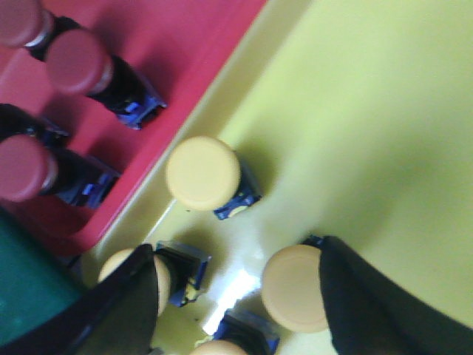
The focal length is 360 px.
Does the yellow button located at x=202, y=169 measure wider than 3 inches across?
No
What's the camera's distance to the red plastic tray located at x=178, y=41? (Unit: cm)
It's about 27.9 centimetres away.
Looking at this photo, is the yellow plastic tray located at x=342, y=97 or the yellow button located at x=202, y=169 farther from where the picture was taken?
The yellow plastic tray is further.
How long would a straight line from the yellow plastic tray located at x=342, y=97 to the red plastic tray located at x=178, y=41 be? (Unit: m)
It comes to 0.130 metres.
